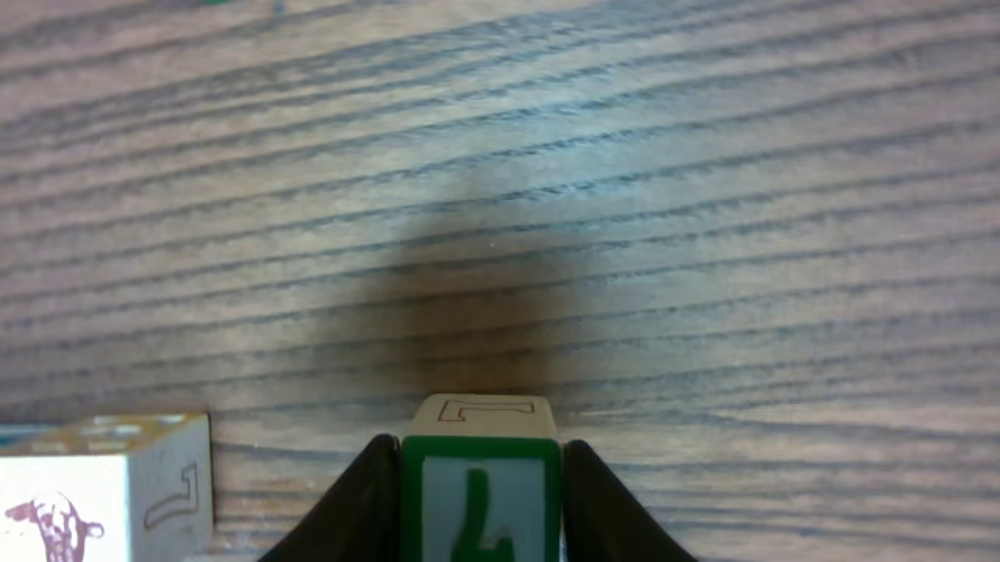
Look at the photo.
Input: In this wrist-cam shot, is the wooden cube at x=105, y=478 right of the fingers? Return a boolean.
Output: False
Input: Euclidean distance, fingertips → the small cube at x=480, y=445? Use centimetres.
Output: About 1.7 cm straight-line.
